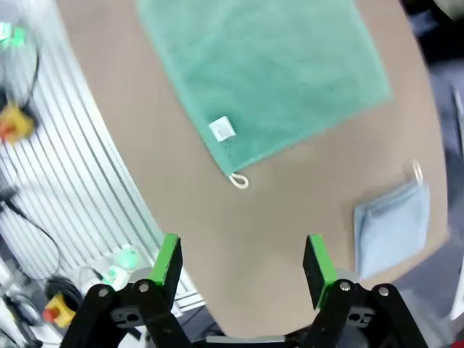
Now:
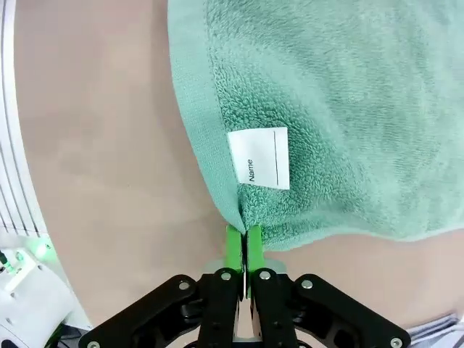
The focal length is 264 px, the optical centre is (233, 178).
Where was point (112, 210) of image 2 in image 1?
[177, 177]
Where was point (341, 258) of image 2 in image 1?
[285, 158]
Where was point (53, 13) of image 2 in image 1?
[121, 106]
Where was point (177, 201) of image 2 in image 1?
[202, 160]
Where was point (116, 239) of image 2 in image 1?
[182, 191]
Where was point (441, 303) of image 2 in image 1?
[386, 171]
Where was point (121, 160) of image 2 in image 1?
[174, 152]
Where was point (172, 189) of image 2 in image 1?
[198, 155]
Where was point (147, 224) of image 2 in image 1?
[194, 176]
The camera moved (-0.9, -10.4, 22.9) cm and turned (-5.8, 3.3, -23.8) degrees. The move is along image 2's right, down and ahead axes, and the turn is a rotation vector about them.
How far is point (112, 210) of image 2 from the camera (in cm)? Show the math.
Match in image 1: (177, 177)
Lens distortion: too large to triangulate
Depth by eye ≈ 16.8 cm
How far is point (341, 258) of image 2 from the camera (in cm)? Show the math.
Match in image 1: (285, 158)
Lens distortion: too large to triangulate
Depth by eye ≈ 18.8 cm
